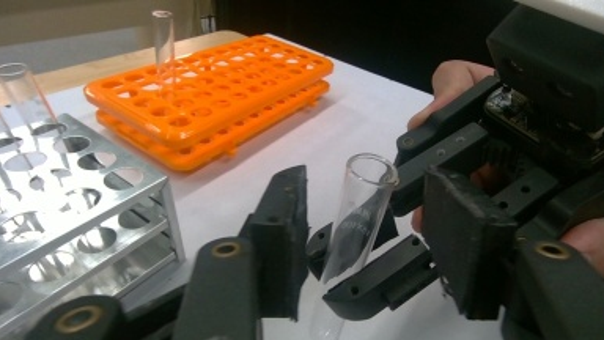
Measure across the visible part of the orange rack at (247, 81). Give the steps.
True span ≈ 23.8 cm
Edge pixels: (117, 132), (330, 72)
Span in pixels = sqrt((330 - 117)^2 + (132 - 72)^2) = 221 px
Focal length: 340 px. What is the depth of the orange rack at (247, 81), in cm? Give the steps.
Depth = focal length * true span / span in pixels = 340 * 23.8 / 221 = 36.6 cm
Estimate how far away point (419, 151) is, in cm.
14.8
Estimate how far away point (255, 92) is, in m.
0.334
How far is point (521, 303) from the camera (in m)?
0.066
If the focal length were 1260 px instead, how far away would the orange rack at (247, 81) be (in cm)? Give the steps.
Depth = focal length * true span / span in pixels = 1260 * 23.8 / 221 = 135.7 cm
